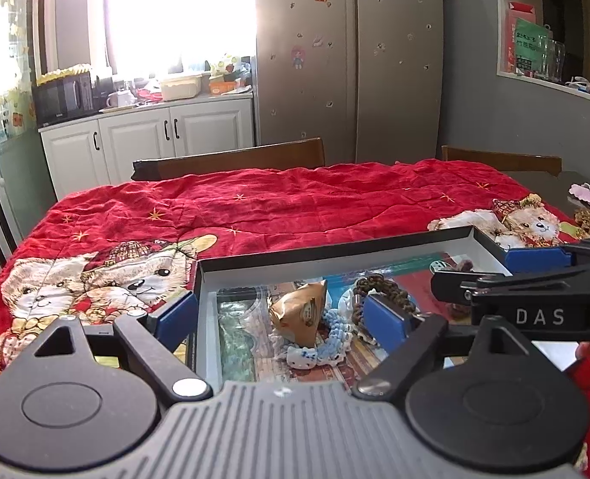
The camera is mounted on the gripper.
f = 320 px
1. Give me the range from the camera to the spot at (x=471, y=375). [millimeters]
About 62 mm
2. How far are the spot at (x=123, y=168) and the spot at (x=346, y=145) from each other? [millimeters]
About 1263 mm
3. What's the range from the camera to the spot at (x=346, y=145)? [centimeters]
About 141.5 cm
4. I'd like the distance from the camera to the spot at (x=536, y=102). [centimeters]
About 85.6 cm
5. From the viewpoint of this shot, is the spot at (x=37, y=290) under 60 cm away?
Yes
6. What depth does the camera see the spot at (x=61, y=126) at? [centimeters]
About 142.0 cm
